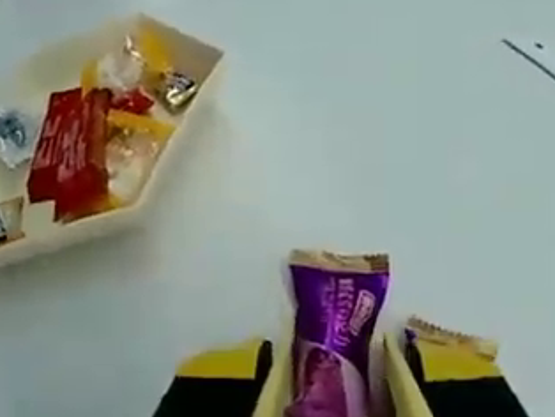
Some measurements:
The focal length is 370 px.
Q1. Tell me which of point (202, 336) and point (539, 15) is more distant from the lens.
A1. Point (539, 15)

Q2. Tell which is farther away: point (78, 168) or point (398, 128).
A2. Point (398, 128)

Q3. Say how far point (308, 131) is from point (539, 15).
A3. 342 mm

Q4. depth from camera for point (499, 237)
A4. 163 mm

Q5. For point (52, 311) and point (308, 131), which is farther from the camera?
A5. Point (308, 131)

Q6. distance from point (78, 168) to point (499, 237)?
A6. 210 mm

